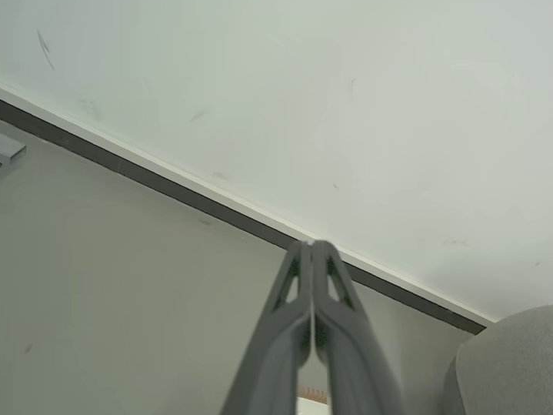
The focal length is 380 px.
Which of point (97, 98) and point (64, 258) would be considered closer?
point (64, 258)

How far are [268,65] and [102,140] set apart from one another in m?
0.34

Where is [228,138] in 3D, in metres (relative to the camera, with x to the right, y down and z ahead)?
(-0.086, -0.125, 0.699)

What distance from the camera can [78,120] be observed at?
0.72m

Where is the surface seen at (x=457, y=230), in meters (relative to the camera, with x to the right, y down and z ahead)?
(0.374, 0.047, 0.750)

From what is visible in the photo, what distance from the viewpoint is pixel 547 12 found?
512 millimetres

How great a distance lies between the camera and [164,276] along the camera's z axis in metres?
0.65

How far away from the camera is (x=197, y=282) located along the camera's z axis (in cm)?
67.4

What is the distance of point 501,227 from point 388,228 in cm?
22.9

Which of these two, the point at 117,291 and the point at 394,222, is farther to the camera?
the point at 394,222

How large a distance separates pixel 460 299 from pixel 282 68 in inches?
26.23

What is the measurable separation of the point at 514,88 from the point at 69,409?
777 mm

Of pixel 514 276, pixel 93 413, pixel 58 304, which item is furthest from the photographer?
pixel 514 276

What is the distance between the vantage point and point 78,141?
0.73 m

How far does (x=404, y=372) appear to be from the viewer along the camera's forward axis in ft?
2.39

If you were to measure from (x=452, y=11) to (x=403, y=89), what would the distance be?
128 mm

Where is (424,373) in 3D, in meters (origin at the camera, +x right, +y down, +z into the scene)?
(0.312, 0.347, 0.752)

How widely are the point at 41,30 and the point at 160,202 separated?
0.34m

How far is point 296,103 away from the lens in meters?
0.64

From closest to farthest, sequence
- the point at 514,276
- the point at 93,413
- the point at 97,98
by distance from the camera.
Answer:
the point at 93,413 → the point at 97,98 → the point at 514,276

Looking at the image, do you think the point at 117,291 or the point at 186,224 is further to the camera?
the point at 186,224

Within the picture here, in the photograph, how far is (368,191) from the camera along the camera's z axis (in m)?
0.72

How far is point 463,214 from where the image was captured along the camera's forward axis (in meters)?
0.73
